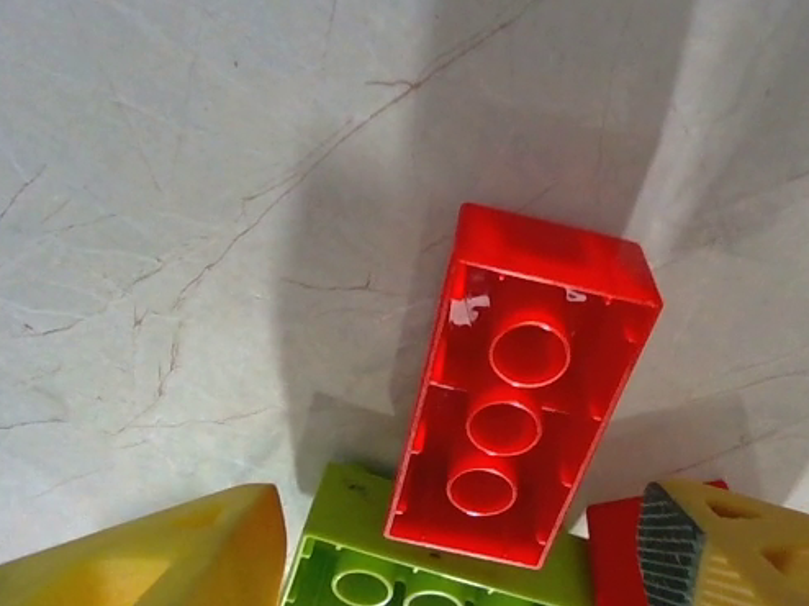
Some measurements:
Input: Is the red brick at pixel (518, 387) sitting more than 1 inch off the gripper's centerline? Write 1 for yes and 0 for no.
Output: 0
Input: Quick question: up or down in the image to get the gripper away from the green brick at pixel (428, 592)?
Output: Up
